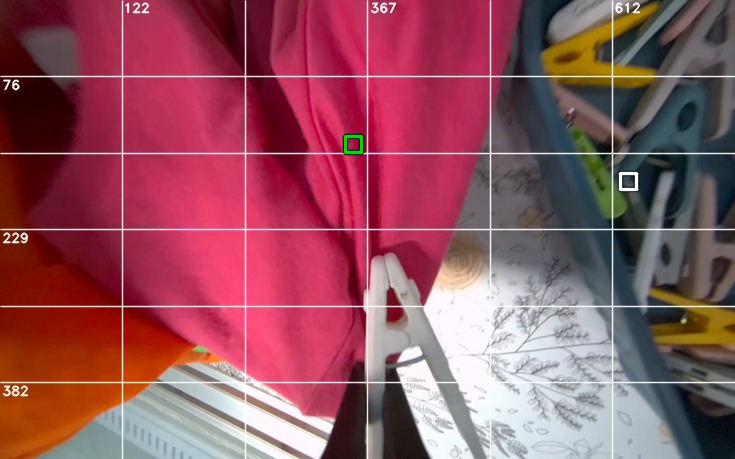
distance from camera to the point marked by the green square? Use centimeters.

9.8

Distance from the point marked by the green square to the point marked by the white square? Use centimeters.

14.2

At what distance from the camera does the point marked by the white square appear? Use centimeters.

13.1

